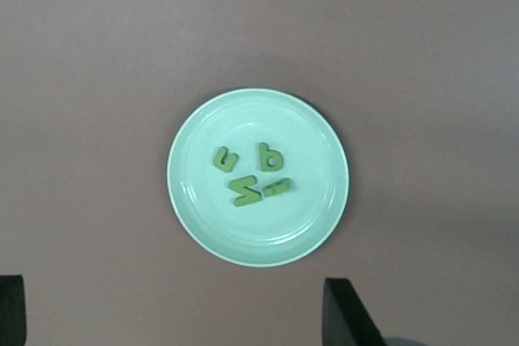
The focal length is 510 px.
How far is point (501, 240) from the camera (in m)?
0.535
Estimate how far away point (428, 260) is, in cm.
55.2
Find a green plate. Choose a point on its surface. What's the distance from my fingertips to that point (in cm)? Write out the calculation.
Where the fingertips would meet: pixel (173, 306), depth ≈ 16.4 cm
Green plate: pixel (260, 208), depth ≈ 57.9 cm
Ahead = object depth − fingertip depth = 57.9 − 16.4 = 41.5 cm
Right of the fingertips ≈ 7.3 cm
Down from the fingertips ≈ 4.4 cm
Total distance = √(ahead² + right² + down²) = √(41.5² + 7.3² + 4.4²) = 42.4 cm
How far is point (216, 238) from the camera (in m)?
0.584
